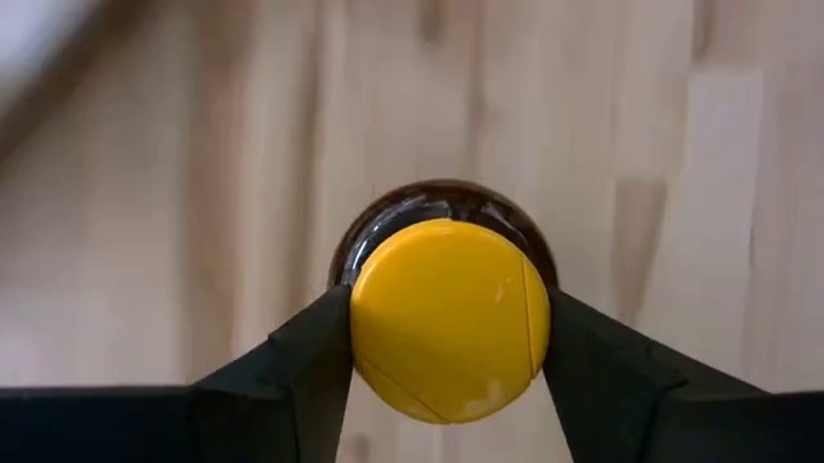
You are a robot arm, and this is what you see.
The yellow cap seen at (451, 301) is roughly 4 centimetres across.
